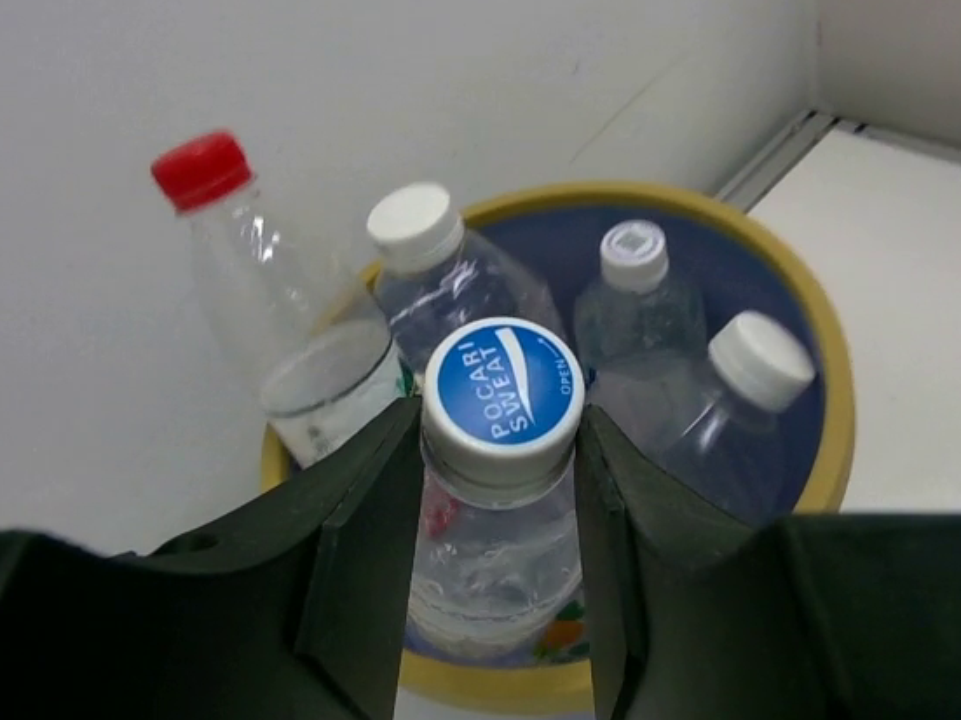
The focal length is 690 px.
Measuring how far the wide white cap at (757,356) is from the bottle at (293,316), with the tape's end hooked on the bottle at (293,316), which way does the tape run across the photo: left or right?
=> right
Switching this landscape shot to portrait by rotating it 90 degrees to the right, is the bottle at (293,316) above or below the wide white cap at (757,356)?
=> above
